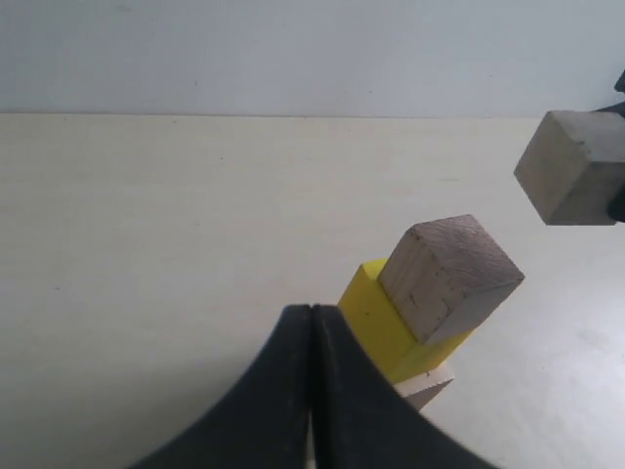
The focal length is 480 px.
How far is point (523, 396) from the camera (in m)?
0.442
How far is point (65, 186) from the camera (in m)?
0.465
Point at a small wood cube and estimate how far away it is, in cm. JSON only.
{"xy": [445, 277], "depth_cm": 25.1}
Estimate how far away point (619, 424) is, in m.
0.449
